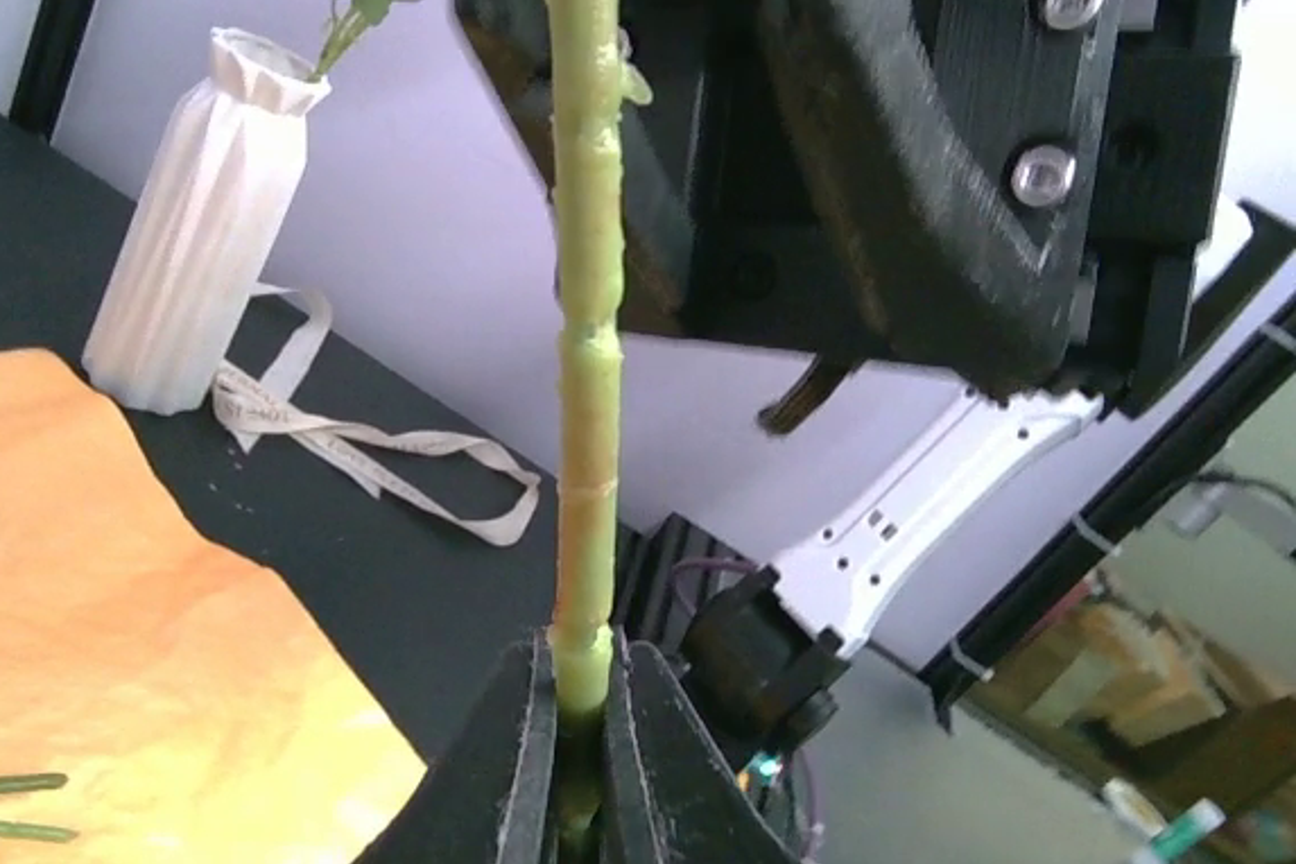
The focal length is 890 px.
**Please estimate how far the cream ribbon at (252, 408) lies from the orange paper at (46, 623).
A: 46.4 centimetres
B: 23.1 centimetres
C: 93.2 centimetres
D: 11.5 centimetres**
B

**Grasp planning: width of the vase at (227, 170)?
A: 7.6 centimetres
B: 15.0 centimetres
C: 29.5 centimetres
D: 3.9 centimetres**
A

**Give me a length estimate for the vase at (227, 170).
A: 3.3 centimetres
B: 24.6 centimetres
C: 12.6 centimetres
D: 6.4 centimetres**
B

